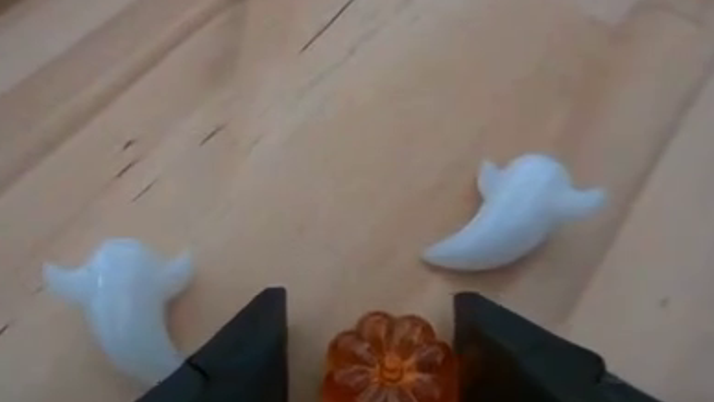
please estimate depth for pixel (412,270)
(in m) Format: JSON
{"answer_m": 0.110}
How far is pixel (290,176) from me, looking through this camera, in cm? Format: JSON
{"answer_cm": 12.1}
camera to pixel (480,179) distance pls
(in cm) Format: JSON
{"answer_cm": 11.5}
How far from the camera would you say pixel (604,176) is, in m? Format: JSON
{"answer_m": 0.121}
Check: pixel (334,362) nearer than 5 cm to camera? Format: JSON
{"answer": false}
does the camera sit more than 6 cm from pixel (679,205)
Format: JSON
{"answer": true}
